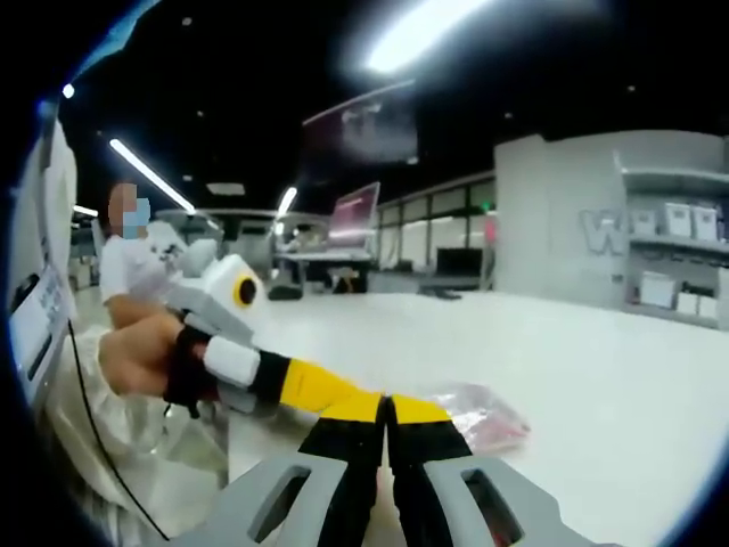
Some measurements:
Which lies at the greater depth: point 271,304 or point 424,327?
The farther one is point 271,304.
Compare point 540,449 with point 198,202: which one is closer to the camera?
point 540,449
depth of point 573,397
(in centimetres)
16.5 centimeters from the camera.
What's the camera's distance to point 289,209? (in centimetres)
525.1 centimeters, roughly.
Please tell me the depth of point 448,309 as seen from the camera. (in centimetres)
65.2 centimeters or so.
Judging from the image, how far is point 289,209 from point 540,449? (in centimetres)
It's about 593.1 centimeters.
